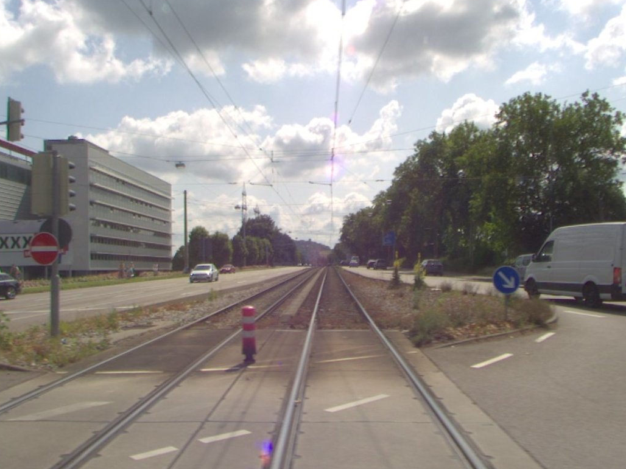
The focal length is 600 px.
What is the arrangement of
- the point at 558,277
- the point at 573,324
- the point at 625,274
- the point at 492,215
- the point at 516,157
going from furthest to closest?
the point at 492,215, the point at 516,157, the point at 558,277, the point at 625,274, the point at 573,324

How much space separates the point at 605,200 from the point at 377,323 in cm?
3360

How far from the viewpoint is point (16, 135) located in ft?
56.3

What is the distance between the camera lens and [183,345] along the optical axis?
1063 centimetres

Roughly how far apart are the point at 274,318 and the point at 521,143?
35844 millimetres

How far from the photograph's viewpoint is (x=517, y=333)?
11.5m

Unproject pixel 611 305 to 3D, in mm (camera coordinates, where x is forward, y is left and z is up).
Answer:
(17778, -8768, -2008)

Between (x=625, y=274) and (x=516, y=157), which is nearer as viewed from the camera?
(x=625, y=274)

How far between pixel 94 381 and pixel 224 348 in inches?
128

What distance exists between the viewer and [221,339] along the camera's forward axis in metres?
11.4

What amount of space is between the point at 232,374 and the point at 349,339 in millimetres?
4038

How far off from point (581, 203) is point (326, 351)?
36493 mm

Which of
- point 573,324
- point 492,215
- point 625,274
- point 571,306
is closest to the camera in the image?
point 573,324

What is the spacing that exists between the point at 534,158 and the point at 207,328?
38344 millimetres

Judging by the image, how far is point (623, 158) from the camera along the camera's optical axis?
153 feet

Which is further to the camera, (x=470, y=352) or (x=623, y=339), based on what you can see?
(x=623, y=339)

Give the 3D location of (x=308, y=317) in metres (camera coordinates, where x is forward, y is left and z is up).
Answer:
(17.57, 0.15, -2.36)

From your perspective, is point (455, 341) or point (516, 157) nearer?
point (455, 341)

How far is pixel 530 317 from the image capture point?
12.4 meters

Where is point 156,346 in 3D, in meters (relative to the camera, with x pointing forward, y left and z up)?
(10.62, 2.83, -1.95)

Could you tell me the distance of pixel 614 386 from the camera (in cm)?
715

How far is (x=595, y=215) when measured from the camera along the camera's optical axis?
4268 centimetres

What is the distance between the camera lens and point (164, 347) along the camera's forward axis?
1036cm
